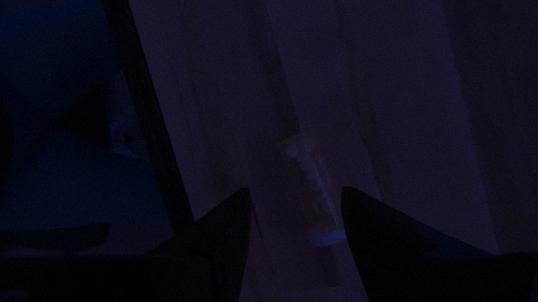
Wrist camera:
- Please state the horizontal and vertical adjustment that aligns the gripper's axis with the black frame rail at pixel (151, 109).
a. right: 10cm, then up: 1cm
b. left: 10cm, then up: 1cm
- b.
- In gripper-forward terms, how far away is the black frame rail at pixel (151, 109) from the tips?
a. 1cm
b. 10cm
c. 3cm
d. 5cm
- b.
